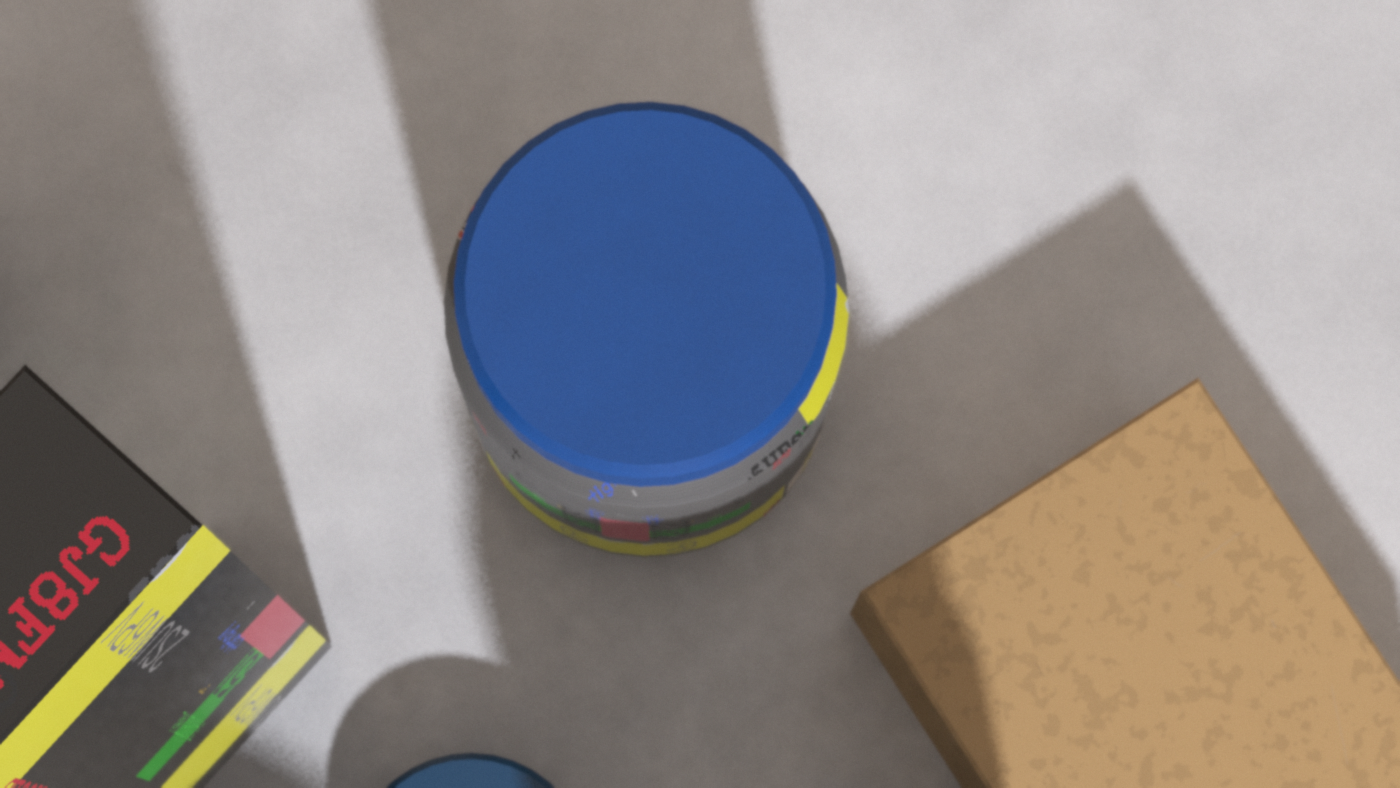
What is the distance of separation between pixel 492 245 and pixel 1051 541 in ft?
0.41

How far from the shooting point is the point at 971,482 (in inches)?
28.46

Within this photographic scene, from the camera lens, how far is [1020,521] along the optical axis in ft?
2.22

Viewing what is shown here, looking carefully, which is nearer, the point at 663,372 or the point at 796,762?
the point at 663,372

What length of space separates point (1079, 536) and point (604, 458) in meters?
0.10

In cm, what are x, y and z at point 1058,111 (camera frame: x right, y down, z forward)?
(7.2, -5.7, 73.5)

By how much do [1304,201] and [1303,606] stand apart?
9.7 cm

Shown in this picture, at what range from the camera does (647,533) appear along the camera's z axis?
67.5cm

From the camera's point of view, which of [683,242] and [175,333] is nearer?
[683,242]

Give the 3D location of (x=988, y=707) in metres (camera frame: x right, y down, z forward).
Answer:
(0.053, 0.057, 0.672)

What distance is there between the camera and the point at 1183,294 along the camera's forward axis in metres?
0.73

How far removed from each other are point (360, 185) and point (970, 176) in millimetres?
122

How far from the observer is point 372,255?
28.71 inches

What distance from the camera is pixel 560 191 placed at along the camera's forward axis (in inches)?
24.65

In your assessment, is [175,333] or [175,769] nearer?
[175,769]

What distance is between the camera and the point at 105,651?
0.53 metres

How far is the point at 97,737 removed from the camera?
1.885 ft
